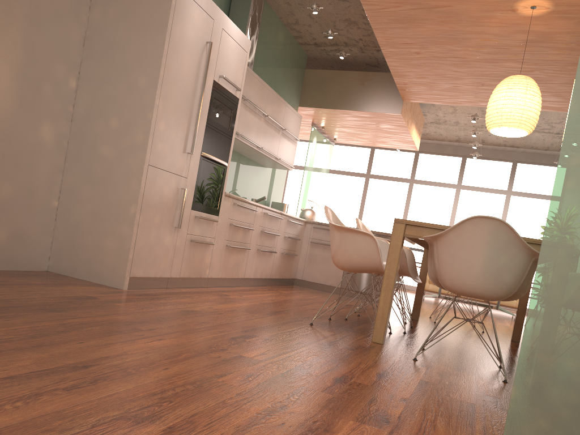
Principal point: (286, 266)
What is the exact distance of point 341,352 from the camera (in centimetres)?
270

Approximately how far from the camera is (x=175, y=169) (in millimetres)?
3836

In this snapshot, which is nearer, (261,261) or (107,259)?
(107,259)

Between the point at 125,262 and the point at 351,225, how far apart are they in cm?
871

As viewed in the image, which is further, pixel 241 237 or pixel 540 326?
pixel 241 237

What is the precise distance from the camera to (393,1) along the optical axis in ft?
14.5

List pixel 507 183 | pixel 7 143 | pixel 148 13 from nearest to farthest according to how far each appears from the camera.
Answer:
pixel 7 143 < pixel 148 13 < pixel 507 183

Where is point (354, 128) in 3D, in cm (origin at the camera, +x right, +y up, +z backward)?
(113, 228, -827)

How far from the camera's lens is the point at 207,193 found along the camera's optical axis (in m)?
4.33

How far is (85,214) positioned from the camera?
3.67 m

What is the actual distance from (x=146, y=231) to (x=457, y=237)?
84.9 inches

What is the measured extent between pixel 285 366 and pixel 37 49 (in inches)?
110

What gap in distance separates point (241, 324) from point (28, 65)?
7.35ft

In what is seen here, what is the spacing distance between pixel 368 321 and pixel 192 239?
65.0 inches

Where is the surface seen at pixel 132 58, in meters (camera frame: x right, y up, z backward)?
(-1.09, 1.48, -3.55)

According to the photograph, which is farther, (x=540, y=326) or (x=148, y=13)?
(x=148, y=13)

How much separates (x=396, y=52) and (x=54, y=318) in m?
4.66

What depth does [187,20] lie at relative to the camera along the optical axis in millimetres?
3639

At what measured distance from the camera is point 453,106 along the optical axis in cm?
868

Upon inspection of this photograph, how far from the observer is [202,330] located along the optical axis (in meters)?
2.61

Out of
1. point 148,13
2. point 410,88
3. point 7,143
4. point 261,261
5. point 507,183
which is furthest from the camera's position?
point 507,183

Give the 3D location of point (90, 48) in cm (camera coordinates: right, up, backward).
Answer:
(-144, 160, -369)

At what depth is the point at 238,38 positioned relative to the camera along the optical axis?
4329 mm
